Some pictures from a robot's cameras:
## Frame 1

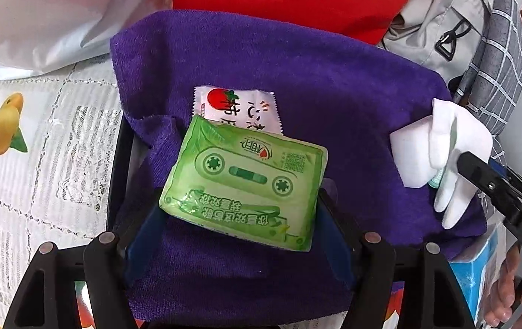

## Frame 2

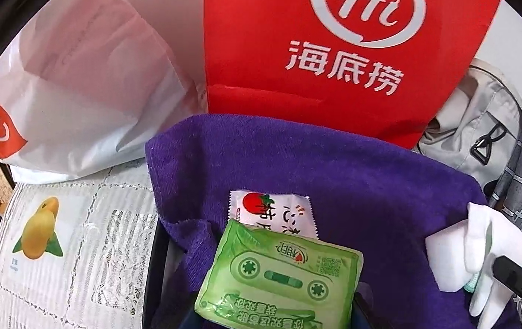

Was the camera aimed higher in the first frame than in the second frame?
no
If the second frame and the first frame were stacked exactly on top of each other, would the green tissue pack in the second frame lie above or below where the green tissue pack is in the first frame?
below
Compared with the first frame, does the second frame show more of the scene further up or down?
up
